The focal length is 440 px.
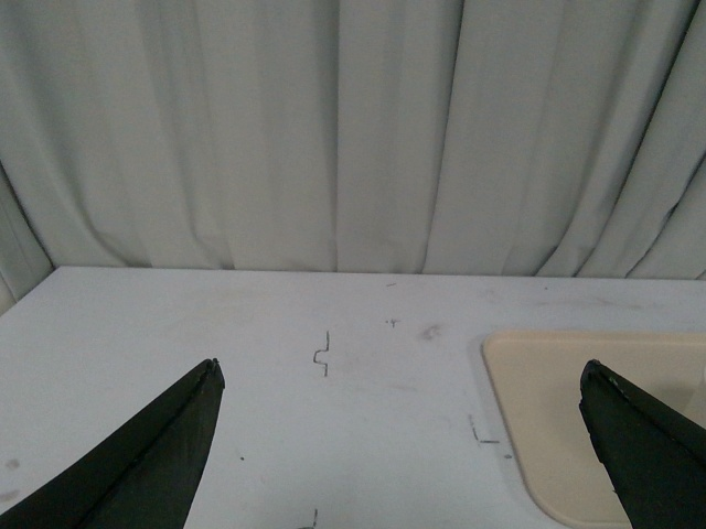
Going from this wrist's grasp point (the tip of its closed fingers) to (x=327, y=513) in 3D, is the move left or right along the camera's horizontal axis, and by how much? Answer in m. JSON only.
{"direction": "left", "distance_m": 0.028}

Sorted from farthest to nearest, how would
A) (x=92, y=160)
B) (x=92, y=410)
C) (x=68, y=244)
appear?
(x=68, y=244), (x=92, y=160), (x=92, y=410)

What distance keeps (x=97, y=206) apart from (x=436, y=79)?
435 millimetres

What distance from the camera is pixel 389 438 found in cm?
38.4

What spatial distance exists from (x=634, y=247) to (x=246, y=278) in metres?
0.52

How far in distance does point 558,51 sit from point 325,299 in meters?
0.37

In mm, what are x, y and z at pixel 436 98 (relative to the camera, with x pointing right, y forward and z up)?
(87, 457, 180)

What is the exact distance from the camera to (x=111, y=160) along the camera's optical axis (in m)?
0.51

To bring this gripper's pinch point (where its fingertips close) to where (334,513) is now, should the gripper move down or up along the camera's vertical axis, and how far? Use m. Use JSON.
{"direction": "down", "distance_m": 0.159}

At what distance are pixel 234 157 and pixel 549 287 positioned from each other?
442mm

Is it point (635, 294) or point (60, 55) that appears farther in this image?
point (635, 294)

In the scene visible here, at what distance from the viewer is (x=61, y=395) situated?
42.2 cm

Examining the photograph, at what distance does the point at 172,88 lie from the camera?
1.510ft

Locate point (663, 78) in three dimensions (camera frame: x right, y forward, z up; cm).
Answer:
(32.5, 45.6, 20.1)

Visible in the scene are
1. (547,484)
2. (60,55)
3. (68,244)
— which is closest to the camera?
(547,484)

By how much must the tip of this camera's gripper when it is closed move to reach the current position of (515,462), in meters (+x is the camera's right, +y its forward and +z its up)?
(0.127, 0.262, -0.138)

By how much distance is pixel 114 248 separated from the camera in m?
0.60

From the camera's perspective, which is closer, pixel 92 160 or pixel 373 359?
pixel 373 359

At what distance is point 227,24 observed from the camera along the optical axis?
0.42 meters

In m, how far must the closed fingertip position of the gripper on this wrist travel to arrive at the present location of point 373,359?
0.38

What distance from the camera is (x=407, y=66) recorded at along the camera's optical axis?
43.8 centimetres

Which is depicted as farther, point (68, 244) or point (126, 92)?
point (68, 244)

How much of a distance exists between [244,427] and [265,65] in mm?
349

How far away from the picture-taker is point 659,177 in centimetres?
50.4

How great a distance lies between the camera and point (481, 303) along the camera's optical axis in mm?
562

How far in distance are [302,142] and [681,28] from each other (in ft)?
1.29

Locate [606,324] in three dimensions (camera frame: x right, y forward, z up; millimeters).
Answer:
(307, 530, -65)
